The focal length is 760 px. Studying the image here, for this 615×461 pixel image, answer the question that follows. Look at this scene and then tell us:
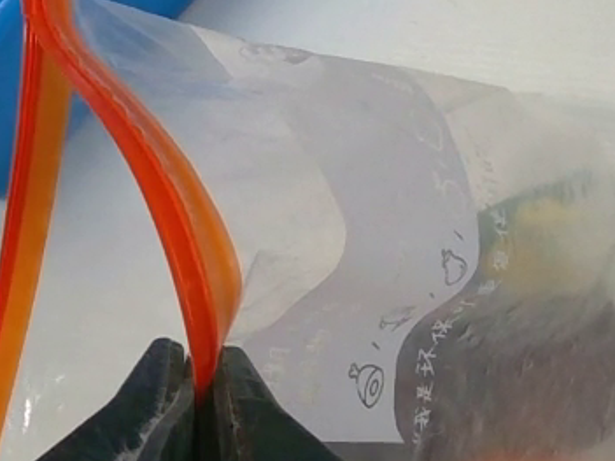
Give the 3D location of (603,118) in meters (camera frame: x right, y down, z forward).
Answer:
(0.137, -0.052, 0.376)

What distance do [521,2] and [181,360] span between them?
334 mm

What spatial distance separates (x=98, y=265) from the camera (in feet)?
1.454

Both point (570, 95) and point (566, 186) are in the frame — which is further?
point (570, 95)

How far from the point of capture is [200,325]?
119mm

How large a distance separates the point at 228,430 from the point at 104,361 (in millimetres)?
345

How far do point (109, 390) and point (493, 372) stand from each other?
0.220 m

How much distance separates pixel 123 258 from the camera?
0.439 m

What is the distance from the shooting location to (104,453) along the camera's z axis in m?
0.088

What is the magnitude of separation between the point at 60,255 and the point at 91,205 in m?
0.036

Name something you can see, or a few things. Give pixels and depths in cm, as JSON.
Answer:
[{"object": "zipper", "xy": [165, 170], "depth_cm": 13.4}]

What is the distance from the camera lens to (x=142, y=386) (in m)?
0.117

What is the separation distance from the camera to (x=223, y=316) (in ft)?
0.404

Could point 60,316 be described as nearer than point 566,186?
No

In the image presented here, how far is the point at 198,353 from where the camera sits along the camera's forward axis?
0.388ft

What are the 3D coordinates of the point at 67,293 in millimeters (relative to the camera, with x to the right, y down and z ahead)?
(-147, 38, 445)

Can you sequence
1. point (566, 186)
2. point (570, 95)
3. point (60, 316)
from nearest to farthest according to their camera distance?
point (566, 186) < point (570, 95) < point (60, 316)

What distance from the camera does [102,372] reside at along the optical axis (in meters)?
0.423
